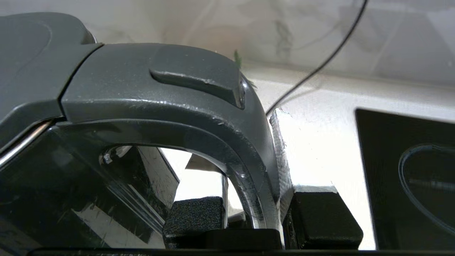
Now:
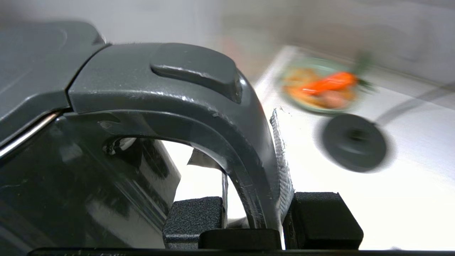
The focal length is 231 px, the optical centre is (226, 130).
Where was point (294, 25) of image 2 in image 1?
[158, 41]
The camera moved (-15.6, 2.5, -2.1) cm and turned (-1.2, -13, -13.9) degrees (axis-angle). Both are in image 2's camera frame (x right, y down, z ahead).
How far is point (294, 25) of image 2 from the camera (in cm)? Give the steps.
Match in image 1: (158, 41)
Lens distortion: small
Without the rotation = (158, 41) rotated by (1.2, 13, 13.9) degrees = (235, 31)
Parallax in x = 235 - 294 = -59 px
Pixels from centre = 235 - 226 = 9 px
Depth = (focal length · move right - pixels from centre · move ahead) / parallax = (231 · (-15.6) - 9 · (-2.1)) / (-59) = (-3603.6 - (-18.9)) / (-59) = -3584.7 / (-59) = 60.8 cm
